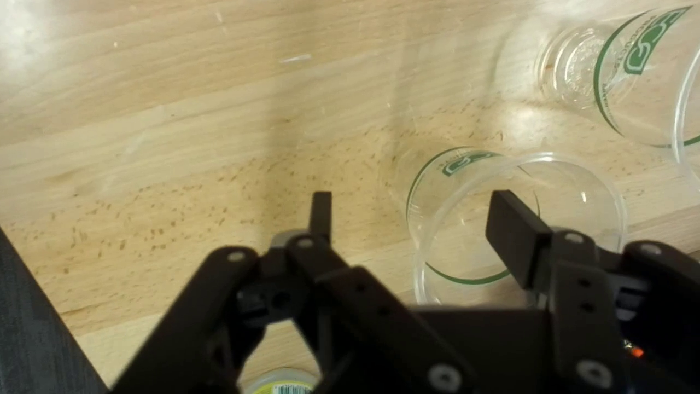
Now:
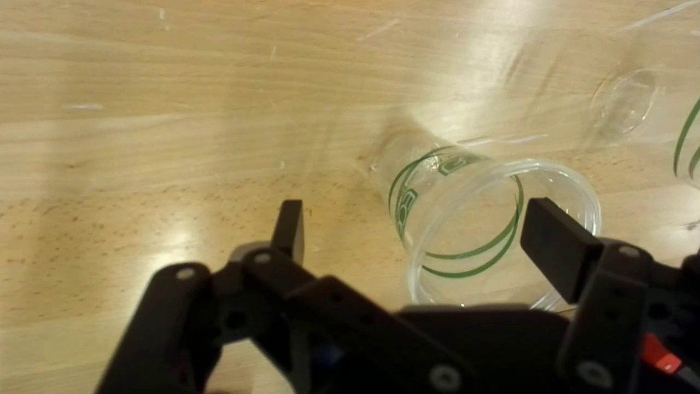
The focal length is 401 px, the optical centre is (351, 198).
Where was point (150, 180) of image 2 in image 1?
[353, 123]
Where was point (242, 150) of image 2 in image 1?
[433, 78]
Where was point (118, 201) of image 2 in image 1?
[327, 148]
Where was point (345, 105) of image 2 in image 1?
[530, 11]
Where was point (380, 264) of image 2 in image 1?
[576, 183]
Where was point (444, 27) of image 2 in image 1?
out of view
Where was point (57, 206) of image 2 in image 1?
[277, 160]
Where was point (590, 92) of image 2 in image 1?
out of view
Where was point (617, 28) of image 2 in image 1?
out of view
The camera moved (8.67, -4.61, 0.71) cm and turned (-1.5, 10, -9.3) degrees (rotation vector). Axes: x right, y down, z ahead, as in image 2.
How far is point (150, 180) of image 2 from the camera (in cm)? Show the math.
Same point in image 1: (353, 123)
Lens distortion: small
Without the rotation = (353, 123) rotated by (1.5, -10, 9.3) degrees = (296, 107)
Shift in x = 296 − 150 = 146 px
Pixels from centre = 296 − 351 = -55 px
Depth = (focal length × move right − pixels from centre × move ahead) / shift = (401 × 8.67 − (-55) × 0.71) / 146 = (3476.67 − (-39.05)) / 146 = 3515.72 / 146 = 24.1 cm
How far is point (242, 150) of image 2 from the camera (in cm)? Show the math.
Same point in image 1: (433, 78)
Lens distortion: small
Without the rotation = (433, 78) rotated by (1.5, -10, 9.3) degrees = (381, 79)
Shift in x = 381 − 242 = 139 px
Pixels from centre = 381 − 351 = 30 px
Depth = (focal length × move right − pixels from centre × move ahead) / shift = (401 × 8.67 − 30 × 0.71) / 139 = (3476.67 − 21.3) / 139 = 3455.37 / 139 = 24.9 cm
